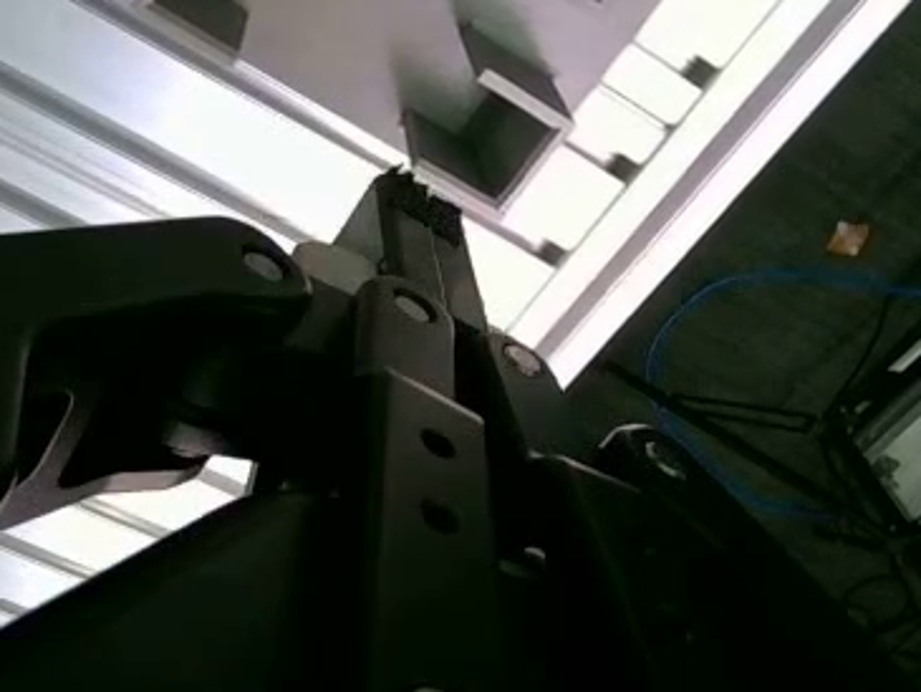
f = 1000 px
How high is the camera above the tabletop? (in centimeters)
Approximately 31.7 centimetres
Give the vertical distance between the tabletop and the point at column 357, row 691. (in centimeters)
Approximately 27.5 centimetres
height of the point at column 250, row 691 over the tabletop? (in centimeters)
Approximately 27.2 centimetres
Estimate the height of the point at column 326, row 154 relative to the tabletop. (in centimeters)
Approximately 0.0 centimetres
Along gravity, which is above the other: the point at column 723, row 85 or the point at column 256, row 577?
The point at column 256, row 577
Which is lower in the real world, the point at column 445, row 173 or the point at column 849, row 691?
The point at column 445, row 173
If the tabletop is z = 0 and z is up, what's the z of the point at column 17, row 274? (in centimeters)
Approximately 23.4 centimetres
